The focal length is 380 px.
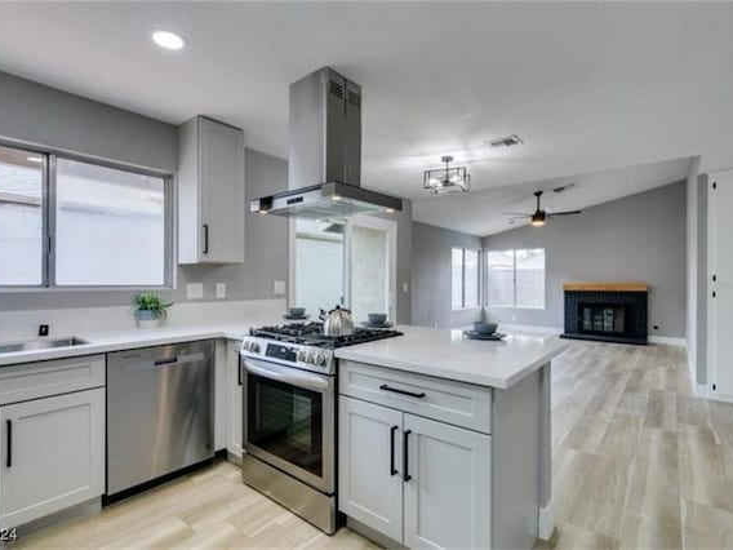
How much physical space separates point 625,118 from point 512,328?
760 centimetres

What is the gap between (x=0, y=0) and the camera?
1625 mm

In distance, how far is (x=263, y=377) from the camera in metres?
2.26

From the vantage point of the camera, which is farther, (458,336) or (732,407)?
(732,407)

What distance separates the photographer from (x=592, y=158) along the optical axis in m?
3.79

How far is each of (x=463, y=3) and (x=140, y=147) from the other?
2400 mm

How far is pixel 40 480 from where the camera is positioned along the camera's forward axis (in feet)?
6.02

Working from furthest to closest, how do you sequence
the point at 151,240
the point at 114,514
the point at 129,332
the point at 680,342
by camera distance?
the point at 680,342, the point at 151,240, the point at 129,332, the point at 114,514

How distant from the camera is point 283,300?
3766 millimetres

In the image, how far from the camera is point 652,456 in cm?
286

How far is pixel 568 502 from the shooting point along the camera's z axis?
225cm

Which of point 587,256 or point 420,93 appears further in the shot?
point 587,256

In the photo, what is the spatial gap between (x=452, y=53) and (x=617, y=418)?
3.53 m

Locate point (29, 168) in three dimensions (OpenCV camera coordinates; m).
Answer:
(-2.15, -0.68, 2.37)

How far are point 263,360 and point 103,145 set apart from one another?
1.90 meters

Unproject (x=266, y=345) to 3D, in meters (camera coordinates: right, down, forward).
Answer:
(-0.58, 0.41, 2.21)

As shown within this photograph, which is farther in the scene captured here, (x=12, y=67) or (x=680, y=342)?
(x=680, y=342)

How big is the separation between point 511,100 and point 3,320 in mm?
3415

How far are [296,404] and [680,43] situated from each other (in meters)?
2.73

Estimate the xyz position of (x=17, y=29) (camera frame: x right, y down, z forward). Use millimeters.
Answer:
(-1700, -1197, 1815)

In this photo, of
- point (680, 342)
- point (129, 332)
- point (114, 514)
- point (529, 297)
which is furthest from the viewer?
point (529, 297)

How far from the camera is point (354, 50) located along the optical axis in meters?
2.01

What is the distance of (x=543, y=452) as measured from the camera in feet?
6.30
